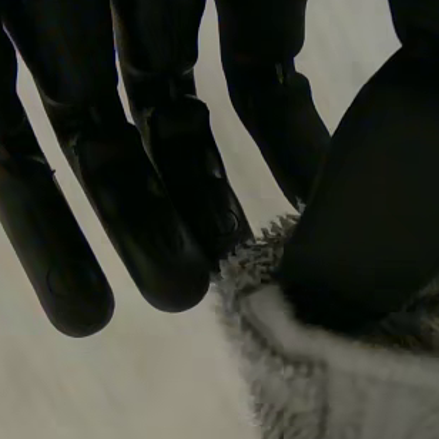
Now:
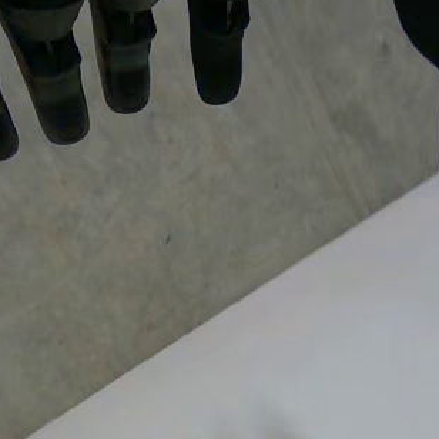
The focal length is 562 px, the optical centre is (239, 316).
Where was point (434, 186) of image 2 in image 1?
hidden
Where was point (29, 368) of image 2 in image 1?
out of view
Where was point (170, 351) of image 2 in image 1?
out of view
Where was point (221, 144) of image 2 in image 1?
[213, 382]
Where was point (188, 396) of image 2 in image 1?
out of view
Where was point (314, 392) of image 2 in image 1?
out of view
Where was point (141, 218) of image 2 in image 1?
out of view
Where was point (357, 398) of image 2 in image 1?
out of view
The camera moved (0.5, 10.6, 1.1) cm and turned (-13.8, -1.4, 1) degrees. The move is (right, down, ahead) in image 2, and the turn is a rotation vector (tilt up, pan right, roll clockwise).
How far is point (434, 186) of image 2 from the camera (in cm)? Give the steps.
In image 1: hidden, so can't triangulate
Depth: about 61.7 cm
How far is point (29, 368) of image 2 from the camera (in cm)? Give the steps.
In image 1: out of view, so can't triangulate
Depth: about 58.8 cm
